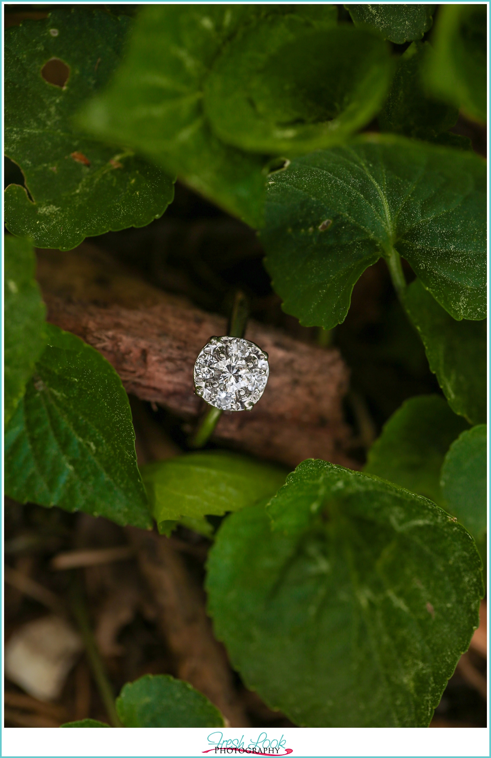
the leaf stem at (94, 654) real width (centimetres):
0.2
width across the brown twig at (174, 348) (centimetres):
1.3
the brown twig at (174, 348) longest visible dimension (centimetres):
4.4
the green leaf at (346, 599) distance to camera (centimetres):
7.7
the green leaf at (346, 599)_width (centimetres):
2.8
farther object (the leaf stem at (94, 654) | the diamond ring at (230, 373)):
leaf stem
distance camera to the brown twig at (174, 348) (centimetres):
8.9
